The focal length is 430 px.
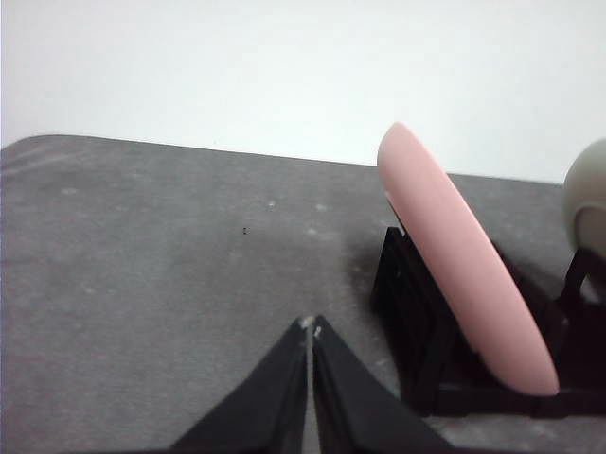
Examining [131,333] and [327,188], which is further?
[327,188]

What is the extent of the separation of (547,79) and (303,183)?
434 millimetres

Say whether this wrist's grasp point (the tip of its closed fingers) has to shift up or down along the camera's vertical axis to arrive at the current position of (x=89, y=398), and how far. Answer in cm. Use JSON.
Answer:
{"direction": "down", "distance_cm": 7.4}

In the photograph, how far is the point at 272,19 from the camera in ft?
2.085

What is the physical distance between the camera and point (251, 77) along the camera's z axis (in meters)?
0.671

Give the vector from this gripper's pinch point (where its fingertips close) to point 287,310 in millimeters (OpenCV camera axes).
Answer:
(-20, 41, 237)

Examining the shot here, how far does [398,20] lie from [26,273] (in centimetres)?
58.2

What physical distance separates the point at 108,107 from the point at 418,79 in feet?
1.617

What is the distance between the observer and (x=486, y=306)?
208mm

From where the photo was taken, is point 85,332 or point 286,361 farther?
point 85,332

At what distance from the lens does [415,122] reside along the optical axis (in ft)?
2.360

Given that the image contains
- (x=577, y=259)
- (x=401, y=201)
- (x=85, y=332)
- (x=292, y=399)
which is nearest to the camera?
(x=292, y=399)

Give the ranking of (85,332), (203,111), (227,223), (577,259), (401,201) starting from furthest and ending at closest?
(203,111) > (227,223) > (577,259) > (85,332) > (401,201)

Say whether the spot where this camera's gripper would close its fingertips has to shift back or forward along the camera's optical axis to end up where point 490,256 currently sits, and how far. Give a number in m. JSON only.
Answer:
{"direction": "forward", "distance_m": 0.086}

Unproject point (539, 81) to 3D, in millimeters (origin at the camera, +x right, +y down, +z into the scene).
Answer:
(370, -236, 699)

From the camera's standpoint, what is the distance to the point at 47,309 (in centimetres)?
32.6

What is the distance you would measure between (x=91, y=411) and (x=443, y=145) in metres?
0.654

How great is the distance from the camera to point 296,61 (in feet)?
2.183

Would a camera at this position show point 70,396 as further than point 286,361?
Yes

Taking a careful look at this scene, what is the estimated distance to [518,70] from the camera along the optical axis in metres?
0.689

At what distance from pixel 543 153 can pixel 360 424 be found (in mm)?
809

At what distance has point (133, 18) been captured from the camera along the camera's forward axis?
0.626 m

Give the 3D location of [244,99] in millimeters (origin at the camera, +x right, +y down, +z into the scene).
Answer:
(-104, -204, 687)

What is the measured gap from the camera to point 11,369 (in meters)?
0.272

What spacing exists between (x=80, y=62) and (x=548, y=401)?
719 mm

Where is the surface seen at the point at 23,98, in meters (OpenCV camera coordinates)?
(-0.444, -0.199, 0.666)

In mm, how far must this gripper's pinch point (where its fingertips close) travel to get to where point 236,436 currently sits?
55
